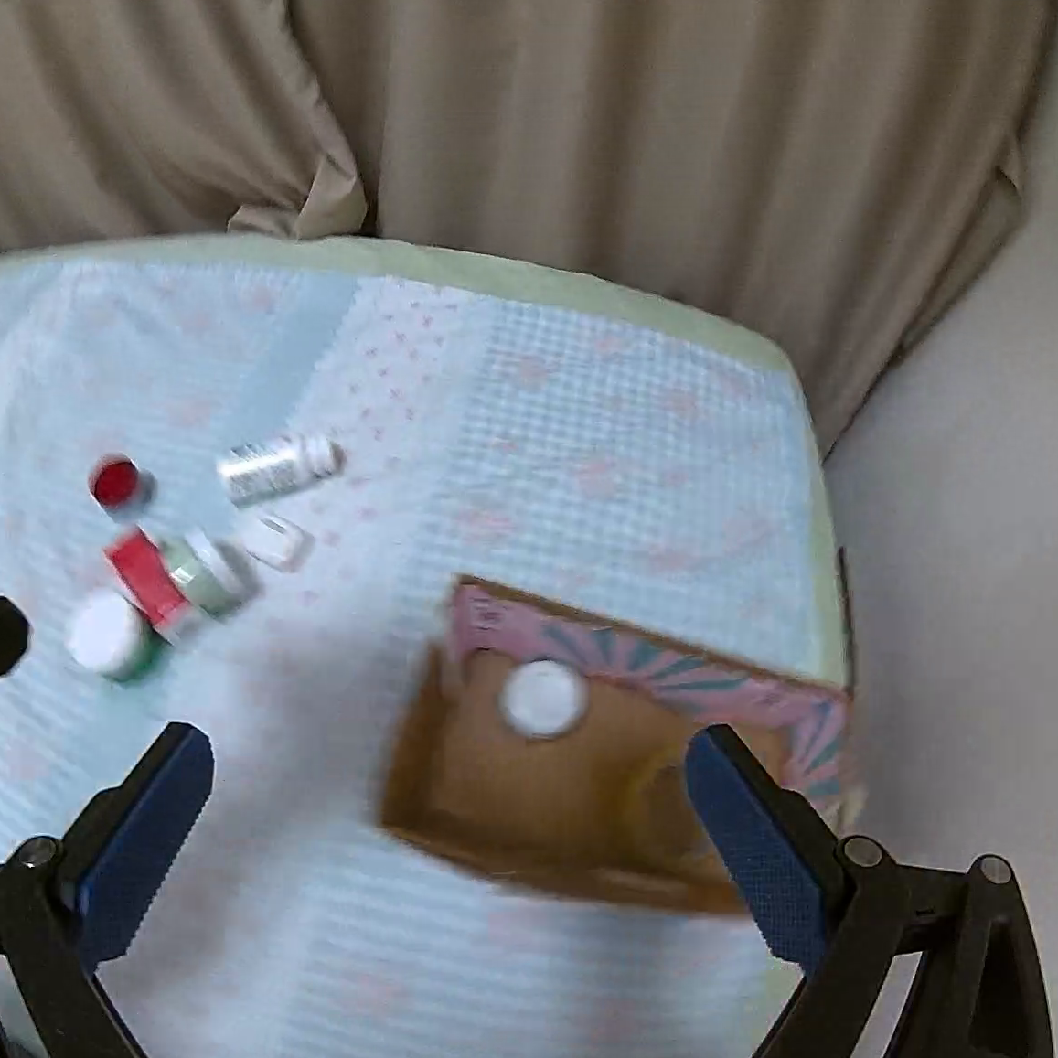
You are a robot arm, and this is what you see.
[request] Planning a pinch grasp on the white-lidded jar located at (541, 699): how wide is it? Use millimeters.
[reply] 61
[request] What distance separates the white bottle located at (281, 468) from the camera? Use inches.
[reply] 19.2
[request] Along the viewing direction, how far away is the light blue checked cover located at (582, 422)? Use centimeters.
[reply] 54.8
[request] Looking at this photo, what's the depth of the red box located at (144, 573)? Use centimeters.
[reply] 43.4
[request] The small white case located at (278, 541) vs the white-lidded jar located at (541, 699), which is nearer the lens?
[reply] white-lidded jar
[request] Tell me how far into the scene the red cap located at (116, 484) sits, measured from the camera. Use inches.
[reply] 19.1
